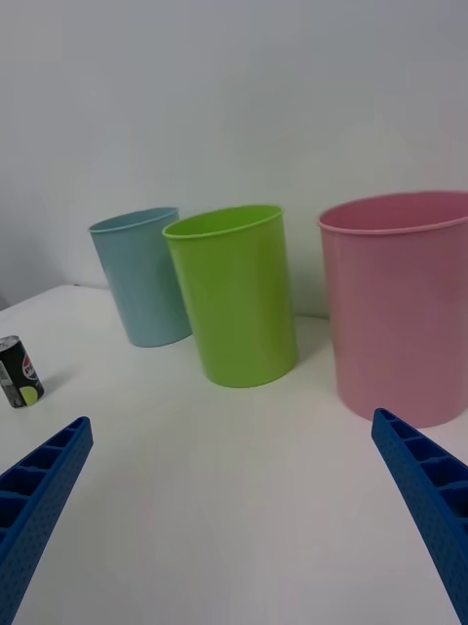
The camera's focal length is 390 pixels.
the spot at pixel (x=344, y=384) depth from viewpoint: 43.5 centimetres
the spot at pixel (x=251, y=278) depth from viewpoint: 44.4 centimetres
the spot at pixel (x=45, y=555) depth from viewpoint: 36.0 centimetres
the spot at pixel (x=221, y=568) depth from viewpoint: 31.7 centimetres
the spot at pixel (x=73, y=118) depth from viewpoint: 75.8 centimetres
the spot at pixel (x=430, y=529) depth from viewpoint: 10.6 centimetres
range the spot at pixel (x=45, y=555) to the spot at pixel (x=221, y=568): 17.5 centimetres
